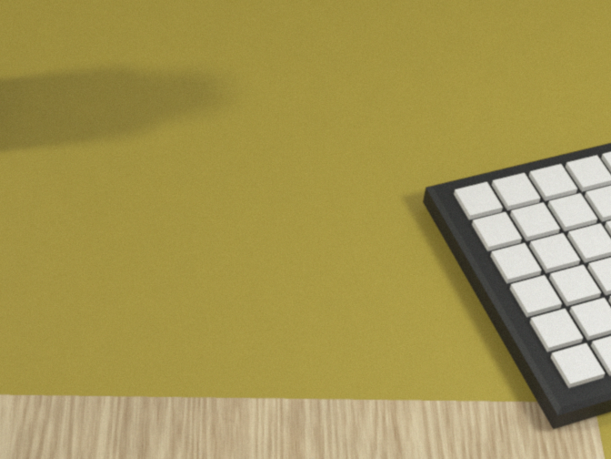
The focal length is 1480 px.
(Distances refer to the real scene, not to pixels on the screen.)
Pixel (494, 235) and pixel (180, 193) sit about 143 millimeters from each other.
Pixel (513, 345) has a depth from the camera of 615 millimeters.
The depth of pixel (530, 281) is 628 millimeters.
From the viewpoint of this photo, pixel (531, 333) is 613 millimeters away.
Pixel (550, 147) has a depth from the camera of 707 millimeters.
In this image, the depth of pixel (180, 193) is roughly 670 millimeters.
